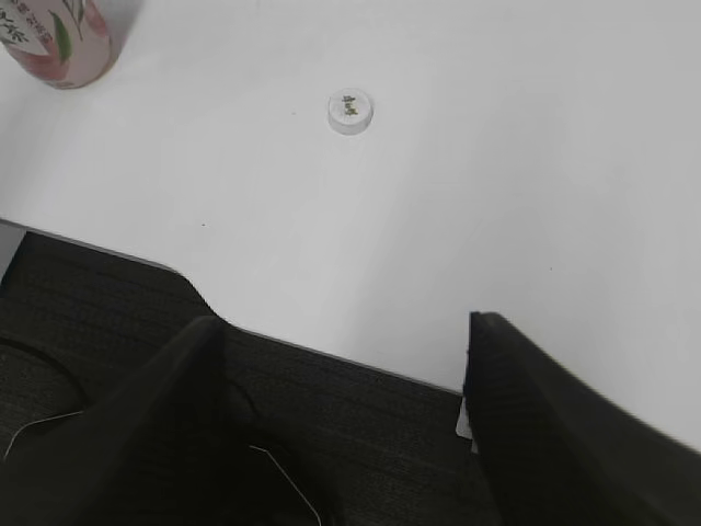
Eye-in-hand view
[request] Which object, the surface at <429, 341> or the surface at <77, 406>, has more distance to the camera?
[reply] surface at <77, 406>
[request] ok so the surface at <441, 45> and the surface at <610, 311>, which one is further away from the camera in this shot
[reply] surface at <441, 45>
[request] Between the surface at <77, 406> and the surface at <497, 252>, what's the distance (cm)? Round it. Just the number.
[reply] 111
[request] From the camera, how far is the surface at <248, 284> (cm)? Round it. Just the number.
[reply] 33
[request] Could you estimate how far the surface at <497, 252> is from the camera (cm)? Round it. Just the number.
[reply] 33
